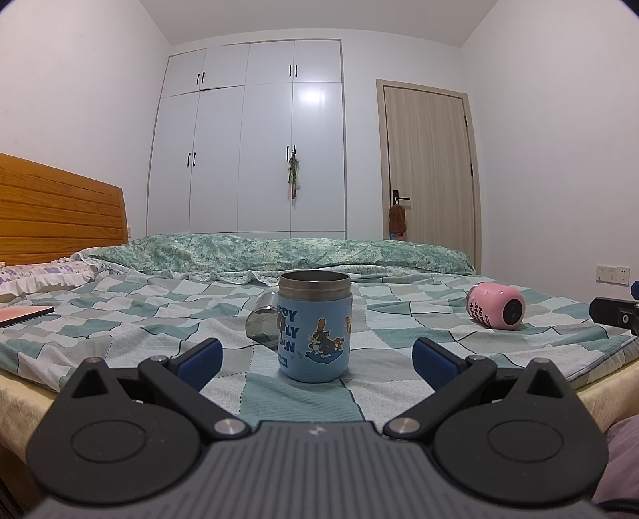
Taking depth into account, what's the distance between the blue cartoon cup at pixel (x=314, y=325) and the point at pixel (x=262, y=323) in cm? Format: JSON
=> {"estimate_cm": 14}
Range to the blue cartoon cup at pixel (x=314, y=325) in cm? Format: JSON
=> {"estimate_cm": 28}
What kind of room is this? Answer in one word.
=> Bedroom
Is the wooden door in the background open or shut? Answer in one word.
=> Shut
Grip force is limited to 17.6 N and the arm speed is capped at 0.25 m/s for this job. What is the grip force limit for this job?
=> The grip force limit is 17.6 N.
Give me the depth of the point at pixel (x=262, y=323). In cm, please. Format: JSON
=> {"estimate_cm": 40}
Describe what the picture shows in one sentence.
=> A black gripper faces a bed with checkered bedding, on which a blue cartoon mug stands and a pink cylindrical object lies, with a white wardrobe and a wooden door behind.
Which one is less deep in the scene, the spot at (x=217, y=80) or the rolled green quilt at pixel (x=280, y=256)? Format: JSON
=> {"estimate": "rolled green quilt at pixel (x=280, y=256)"}
